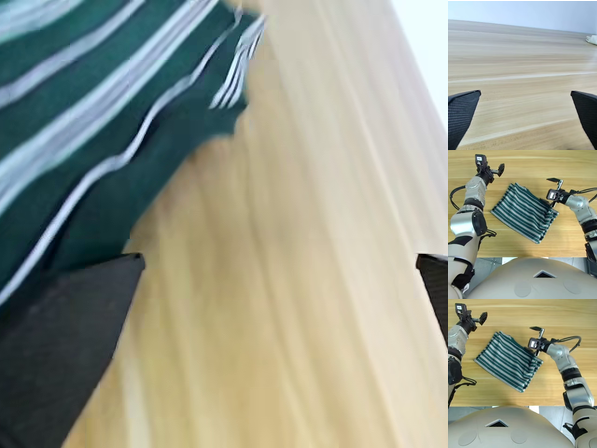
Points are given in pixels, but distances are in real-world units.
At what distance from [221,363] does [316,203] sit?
0.475ft

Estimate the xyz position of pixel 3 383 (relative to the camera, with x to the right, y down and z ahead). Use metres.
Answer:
(-0.033, 0.024, 0.045)

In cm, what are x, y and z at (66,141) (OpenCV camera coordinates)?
(-6.3, -3.3, 12.5)

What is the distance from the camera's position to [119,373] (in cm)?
10.2

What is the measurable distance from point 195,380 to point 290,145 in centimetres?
17.9

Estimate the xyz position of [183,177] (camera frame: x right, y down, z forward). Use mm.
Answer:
(-20, -24, 149)

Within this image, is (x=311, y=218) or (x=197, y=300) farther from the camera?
(x=311, y=218)

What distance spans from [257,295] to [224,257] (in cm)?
2.8

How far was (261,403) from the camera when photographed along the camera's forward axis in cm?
12.7

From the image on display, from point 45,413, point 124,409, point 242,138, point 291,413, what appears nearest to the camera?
point 45,413

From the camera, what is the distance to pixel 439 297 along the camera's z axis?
76 millimetres

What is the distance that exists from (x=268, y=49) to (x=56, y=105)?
191mm

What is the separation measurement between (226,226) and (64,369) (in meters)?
0.106

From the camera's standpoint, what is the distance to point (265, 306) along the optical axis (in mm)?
150

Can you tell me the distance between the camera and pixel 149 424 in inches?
3.99

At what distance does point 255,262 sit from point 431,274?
0.090 meters

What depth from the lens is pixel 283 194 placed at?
0.649 feet

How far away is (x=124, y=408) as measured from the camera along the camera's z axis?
0.099 meters

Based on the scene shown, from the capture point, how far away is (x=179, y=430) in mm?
105

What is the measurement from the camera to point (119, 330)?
7.8 cm

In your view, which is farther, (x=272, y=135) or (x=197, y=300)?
(x=272, y=135)

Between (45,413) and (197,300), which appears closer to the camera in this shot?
(45,413)

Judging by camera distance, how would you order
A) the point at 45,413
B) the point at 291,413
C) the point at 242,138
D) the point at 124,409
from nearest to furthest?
the point at 45,413 < the point at 124,409 < the point at 291,413 < the point at 242,138
